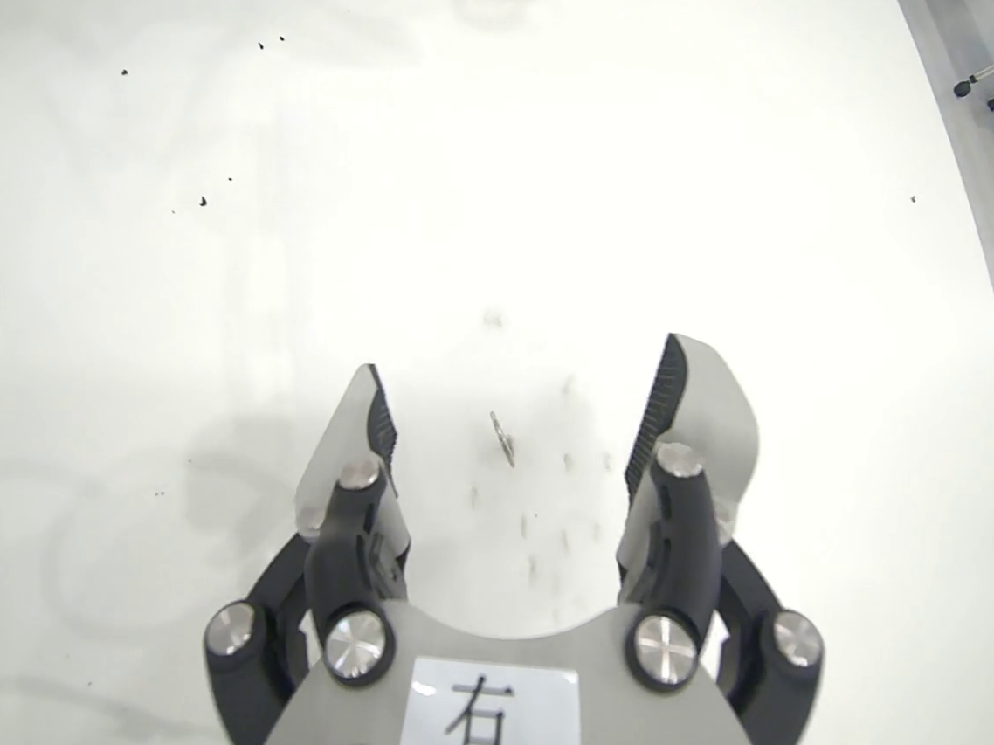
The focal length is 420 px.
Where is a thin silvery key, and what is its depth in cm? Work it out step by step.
Location: (501, 438)
Edge pixels: (493, 412), (515, 462)
Apparent size = √((515 − 493)² + (462 − 412)²) = 55 px
Physical size ≈ 2.1 cm
Depth = focal length × physical size ÷ apparent size = 420 × 2.1 ÷ 55 = 16.0 cm
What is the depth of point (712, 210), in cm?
19.3
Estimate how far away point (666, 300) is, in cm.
18.0
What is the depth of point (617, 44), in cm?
20.0
